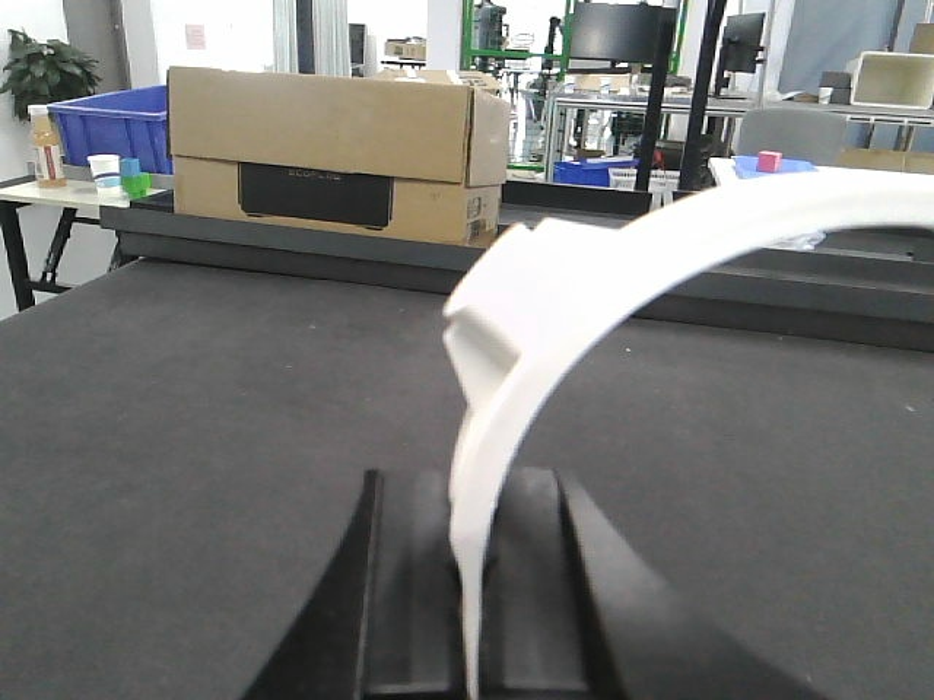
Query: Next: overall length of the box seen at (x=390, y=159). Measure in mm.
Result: 500 mm
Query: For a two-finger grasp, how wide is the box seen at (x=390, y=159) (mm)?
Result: 211 mm
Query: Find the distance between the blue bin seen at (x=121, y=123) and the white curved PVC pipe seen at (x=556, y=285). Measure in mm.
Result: 1814 mm
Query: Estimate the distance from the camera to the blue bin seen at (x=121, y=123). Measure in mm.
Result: 1659 mm
